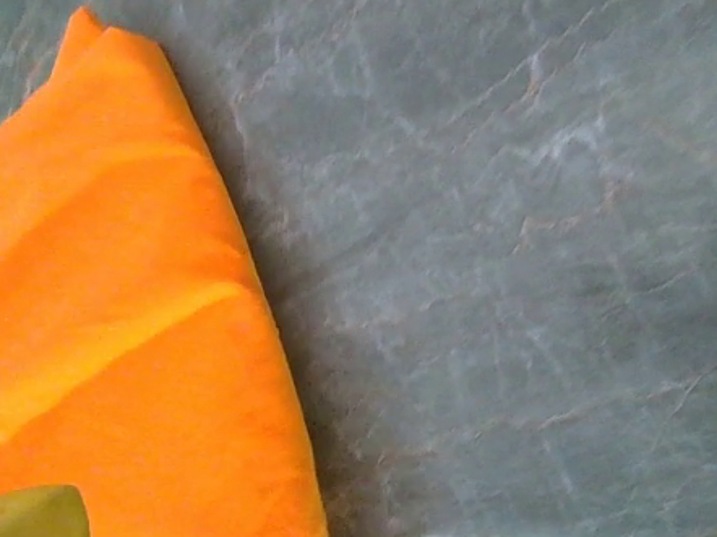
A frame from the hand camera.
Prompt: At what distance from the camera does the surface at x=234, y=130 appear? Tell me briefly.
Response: Roughly 29.4 centimetres from the viewpoint.

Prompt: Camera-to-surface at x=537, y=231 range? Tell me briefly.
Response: The depth is 22.3 centimetres.

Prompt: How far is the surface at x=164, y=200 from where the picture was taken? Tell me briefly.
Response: It's 27.6 centimetres away.

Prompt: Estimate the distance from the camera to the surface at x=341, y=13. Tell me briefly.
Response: 26.0 centimetres or so.

